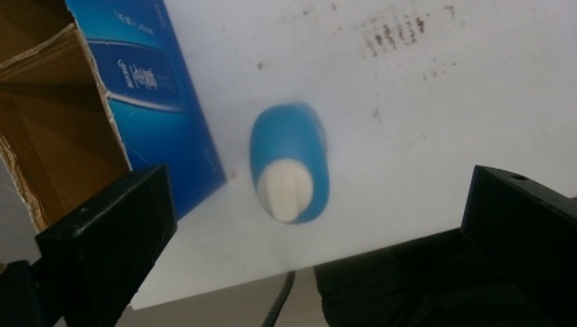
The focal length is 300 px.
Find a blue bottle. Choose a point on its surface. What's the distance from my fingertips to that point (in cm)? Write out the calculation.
Where the fingertips would meet: pixel (313, 183), depth ≈ 11.4 cm
Blue bottle: pixel (290, 162), depth ≈ 17.6 cm
Forward = object depth − fingertip depth = 17.6 − 11.4 = 6.2 cm
Right of the fingertips ≈ -0.9 cm
Down from the fingertips ≈ -0.8 cm
Straight-line distance = √(forward² + right² + down²) = √(6.2² + (-0.9)² + (-0.8)²) = 6.3 cm
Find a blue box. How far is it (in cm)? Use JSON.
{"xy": [146, 89], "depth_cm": 25.1}
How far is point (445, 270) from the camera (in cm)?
49.7
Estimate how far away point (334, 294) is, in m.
0.528
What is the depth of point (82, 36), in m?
0.193
